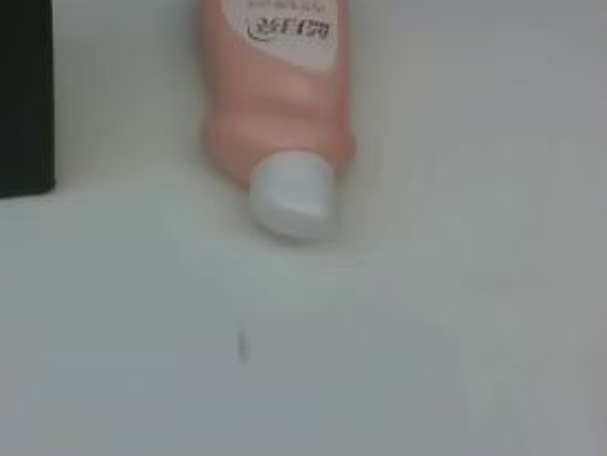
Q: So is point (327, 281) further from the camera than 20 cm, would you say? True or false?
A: true
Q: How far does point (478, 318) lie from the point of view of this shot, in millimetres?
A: 441
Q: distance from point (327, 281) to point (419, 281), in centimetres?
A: 3.1
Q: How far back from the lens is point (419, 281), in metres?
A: 0.445
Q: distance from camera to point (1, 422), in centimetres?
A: 39.5
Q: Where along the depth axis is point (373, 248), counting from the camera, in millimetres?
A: 450
